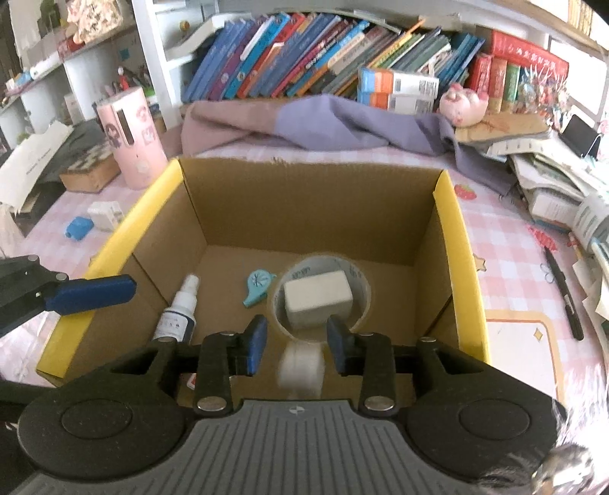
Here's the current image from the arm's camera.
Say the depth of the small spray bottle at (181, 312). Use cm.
23.5 cm
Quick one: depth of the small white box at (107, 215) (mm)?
339 mm
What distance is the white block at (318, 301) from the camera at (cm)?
21.9 cm
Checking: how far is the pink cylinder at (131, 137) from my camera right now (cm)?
36.3 cm
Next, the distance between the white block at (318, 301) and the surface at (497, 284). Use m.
0.212 m
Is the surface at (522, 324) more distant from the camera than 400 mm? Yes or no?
No
